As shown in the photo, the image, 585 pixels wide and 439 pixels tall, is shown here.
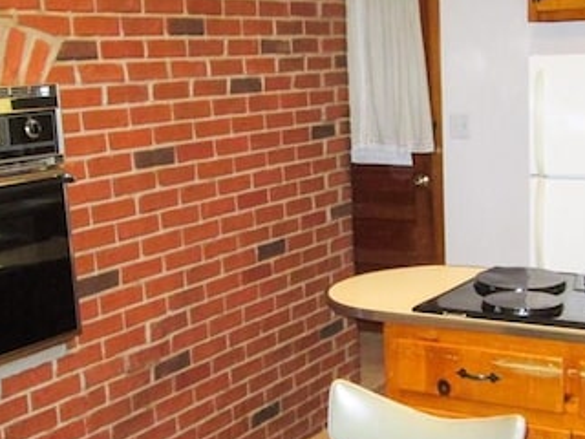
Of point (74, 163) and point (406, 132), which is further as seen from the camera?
point (406, 132)

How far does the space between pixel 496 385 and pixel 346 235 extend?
69.2 inches

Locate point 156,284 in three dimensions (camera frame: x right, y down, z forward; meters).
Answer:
(-0.43, 0.20, 3.04)

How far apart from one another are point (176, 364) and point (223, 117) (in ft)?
2.79

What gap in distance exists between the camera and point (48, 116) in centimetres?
263

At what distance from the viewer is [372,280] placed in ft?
8.89

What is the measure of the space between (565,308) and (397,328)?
1.38ft

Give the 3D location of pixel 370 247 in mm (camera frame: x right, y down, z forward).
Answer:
(424, 155, 5232)

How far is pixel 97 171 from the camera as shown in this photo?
2.81m

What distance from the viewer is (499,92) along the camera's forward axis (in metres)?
4.66

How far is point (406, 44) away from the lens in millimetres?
4893

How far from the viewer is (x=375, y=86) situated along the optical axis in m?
5.02

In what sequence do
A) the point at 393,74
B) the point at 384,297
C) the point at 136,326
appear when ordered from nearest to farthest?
the point at 384,297, the point at 136,326, the point at 393,74

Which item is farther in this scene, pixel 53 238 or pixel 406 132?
pixel 406 132

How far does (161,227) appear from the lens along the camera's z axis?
3.06 metres

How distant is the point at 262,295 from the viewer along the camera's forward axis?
3531 millimetres

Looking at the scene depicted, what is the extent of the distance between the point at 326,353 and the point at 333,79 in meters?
1.11

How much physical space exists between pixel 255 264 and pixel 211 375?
442 mm

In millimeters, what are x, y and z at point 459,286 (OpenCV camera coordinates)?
(455, 181, 2589)

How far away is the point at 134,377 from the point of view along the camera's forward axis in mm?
2982

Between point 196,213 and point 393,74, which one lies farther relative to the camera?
point 393,74

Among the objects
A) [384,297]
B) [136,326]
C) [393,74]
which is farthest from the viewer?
[393,74]

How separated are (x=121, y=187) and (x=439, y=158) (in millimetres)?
2377
